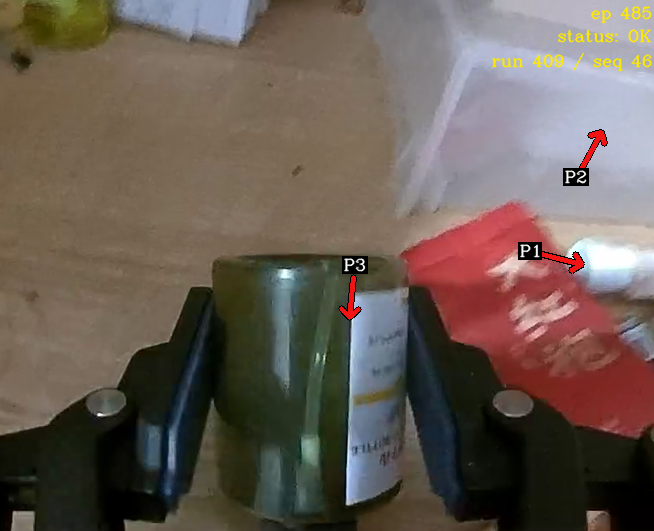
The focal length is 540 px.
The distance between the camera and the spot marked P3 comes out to 9.5 cm.
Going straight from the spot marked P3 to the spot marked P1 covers 13.9 cm.
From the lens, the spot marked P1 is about 19.5 cm away.
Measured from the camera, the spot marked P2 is 18.0 cm away.
